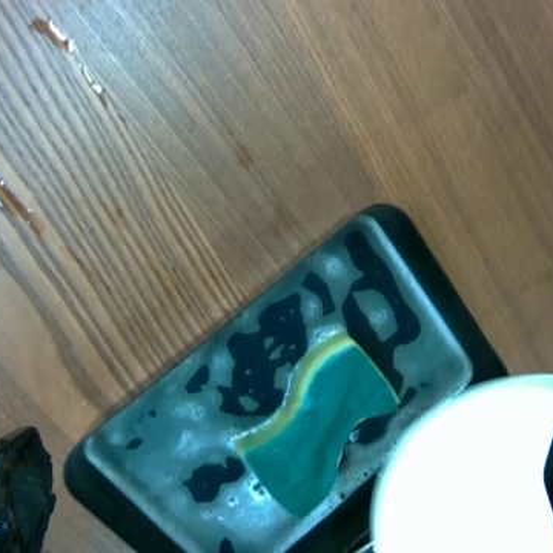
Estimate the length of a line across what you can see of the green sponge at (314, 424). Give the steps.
Real span ≈ 12.1 cm
Opposite edges: (264, 488), (368, 358)
Span in the image = √((368 - 264)² + (488 - 358)²) = 166 px
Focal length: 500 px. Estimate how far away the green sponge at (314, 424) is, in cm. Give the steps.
Distance from the camera = focal length · real span / span in the image = 500 · 12.1 / 166 = 36.4 cm
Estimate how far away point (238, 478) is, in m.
0.360
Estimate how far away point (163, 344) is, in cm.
33.5
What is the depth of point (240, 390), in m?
0.351
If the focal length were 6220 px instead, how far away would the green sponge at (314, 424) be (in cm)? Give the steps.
Distance from the camera = focal length · real span / span in the image = 6220 · 12.1 / 166 = 453.4 cm
